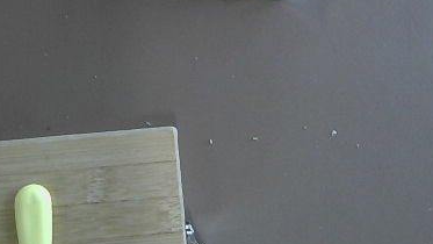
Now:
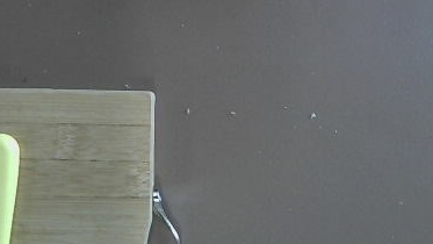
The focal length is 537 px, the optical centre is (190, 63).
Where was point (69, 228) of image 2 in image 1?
out of view
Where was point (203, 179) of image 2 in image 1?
[233, 207]
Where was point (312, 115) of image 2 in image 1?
[333, 132]
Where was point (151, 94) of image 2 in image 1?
[173, 129]
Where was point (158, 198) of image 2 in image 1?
[191, 230]
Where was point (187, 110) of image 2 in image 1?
[210, 141]
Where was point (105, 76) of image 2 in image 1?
[126, 115]
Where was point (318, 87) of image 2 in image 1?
[336, 104]
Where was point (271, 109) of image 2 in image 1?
[291, 131]
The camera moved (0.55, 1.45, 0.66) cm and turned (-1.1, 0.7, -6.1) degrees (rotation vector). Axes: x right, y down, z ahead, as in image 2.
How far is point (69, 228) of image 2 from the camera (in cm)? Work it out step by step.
Same point in image 1: out of view, so can't triangulate
Depth ≈ 33.0 cm
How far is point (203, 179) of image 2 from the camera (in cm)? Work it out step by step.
Same point in image 1: (233, 207)
Lens distortion: small
Corrected for the turn = (233, 207) rotated by (1.1, -0.7, 6.1) degrees = (211, 199)
Disparity in y = 199 - 179 = 20 px
Pixels from centre = 199 - 63 = 136 px
Depth = (focal length * move down - pixels from centre * move ahead) / disparity = (537 * 1.45 - 136 * 0.66) / 20 = (778.65 - 89.76) / 20 = 688.89 / 20 = 34.4 cm
